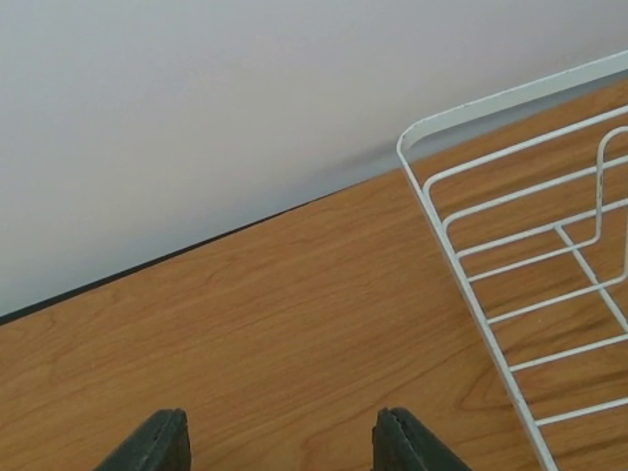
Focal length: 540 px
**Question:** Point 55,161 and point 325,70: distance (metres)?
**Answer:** Just about 0.205 metres.

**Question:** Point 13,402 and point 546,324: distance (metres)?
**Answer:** Just about 0.371 metres.

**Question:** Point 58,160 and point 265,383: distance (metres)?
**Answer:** Just about 0.219 metres.

